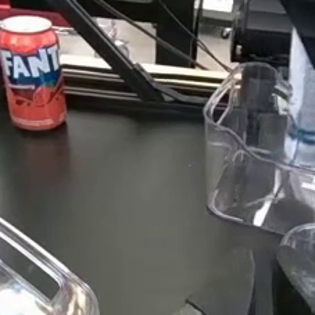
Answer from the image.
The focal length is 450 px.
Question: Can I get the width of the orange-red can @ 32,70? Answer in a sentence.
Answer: Width-wise, the orange-red can @ 32,70 comes in at 63 mm.

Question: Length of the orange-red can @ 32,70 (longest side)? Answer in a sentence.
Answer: The physical length of the orange-red can @ 32,70 comes to roughly 130 mm.

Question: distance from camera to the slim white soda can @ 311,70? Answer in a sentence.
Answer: Seen from the camera, the slim white soda can @ 311,70 lies at a depth of 393 mm.

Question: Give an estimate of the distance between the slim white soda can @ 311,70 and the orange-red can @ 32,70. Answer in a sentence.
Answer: The vector from the slim white soda can @ 311,70 to the orange-red can @ 32,70 has a length of 311 mm.

